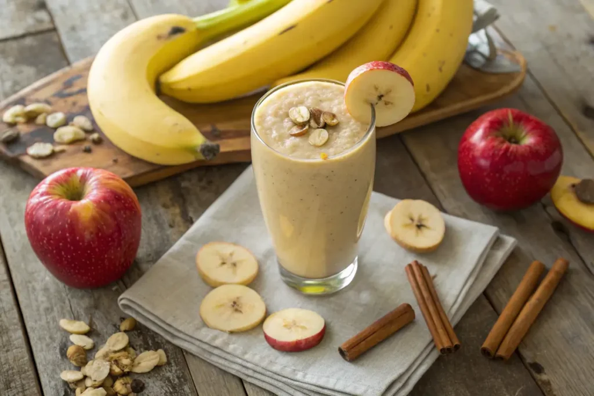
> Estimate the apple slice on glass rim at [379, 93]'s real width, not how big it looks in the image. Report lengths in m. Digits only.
0.042
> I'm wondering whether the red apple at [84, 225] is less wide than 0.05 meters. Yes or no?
No.
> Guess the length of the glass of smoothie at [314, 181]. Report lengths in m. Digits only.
0.135
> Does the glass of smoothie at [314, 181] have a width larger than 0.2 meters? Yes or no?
No.
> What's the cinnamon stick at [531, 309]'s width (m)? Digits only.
0.011
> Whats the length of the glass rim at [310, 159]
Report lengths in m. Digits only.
0.074
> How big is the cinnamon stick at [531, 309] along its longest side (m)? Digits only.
0.080
